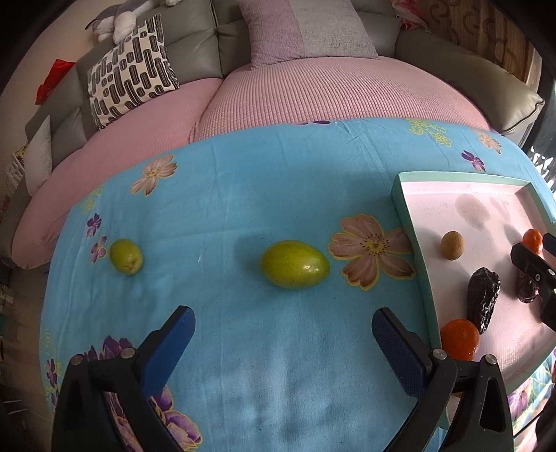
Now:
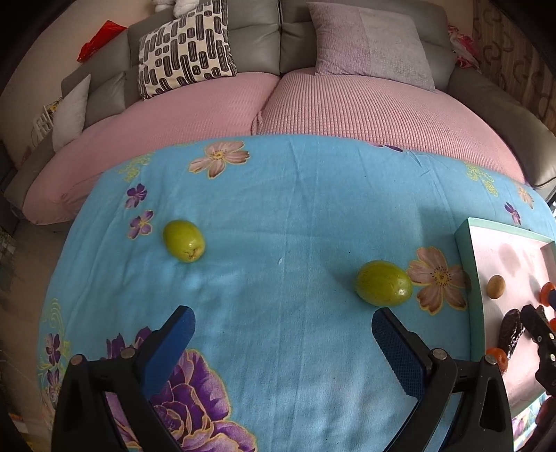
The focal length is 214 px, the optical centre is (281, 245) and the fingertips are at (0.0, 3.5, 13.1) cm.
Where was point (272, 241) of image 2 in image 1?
[193, 242]
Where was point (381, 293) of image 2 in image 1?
[282, 275]
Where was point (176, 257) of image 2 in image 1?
[122, 271]
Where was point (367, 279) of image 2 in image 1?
[266, 262]
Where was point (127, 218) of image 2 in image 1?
[89, 246]
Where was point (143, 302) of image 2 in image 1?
[105, 315]
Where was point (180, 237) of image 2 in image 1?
[119, 254]
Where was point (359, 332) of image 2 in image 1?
[274, 319]
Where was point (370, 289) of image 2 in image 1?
[269, 272]
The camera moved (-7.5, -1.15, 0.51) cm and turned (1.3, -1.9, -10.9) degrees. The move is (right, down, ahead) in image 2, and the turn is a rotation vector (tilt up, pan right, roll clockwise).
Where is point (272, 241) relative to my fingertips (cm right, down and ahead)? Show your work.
Same point in image 1: (193, 242)
Lens distortion: too large to triangulate
Depth by eye ≈ 20.5 cm
Right of the camera = (x − centre x) × depth / focal length = (272 − 281) × 20.5 / 214 = -0.9 cm
Down from the camera = (y − centre y) × depth / focal length = (241 − 245) × 20.5 / 214 = -0.4 cm
Offset = (right, down, depth) − fingertips = (-0.9, -0.4, 20.5) − (0.0, 3.5, 13.1) = (-0.9, -3.9, 7.4) cm
Is that point where the fingertips would close? no
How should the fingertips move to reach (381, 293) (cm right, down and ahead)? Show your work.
Same point in image 1: (282, 275)
Lens distortion: too large to triangulate
Depth by eye ≈ 14.8 cm
Right of the camera ≈ 7.7 cm
Down from the camera ≈ 3.7 cm
Offset = (right, down, depth) − fingertips = (7.7, 3.7, 14.8) − (0.0, 3.5, 13.1) = (7.7, 0.2, 1.7) cm
Is that point where the fingertips would close? no
